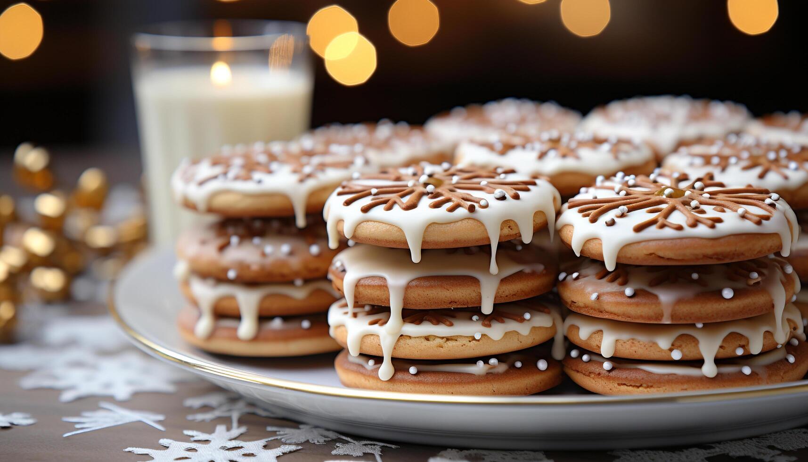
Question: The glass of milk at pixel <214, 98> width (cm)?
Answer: 8.0 cm

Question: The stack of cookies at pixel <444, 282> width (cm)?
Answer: 7.9 cm

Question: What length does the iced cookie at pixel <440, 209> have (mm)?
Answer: 71 mm

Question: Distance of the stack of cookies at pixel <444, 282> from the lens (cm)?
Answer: 34.1 cm

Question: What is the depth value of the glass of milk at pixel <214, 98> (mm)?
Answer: 525 mm

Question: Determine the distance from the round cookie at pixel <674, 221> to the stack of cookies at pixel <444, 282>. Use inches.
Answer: 2.8 in

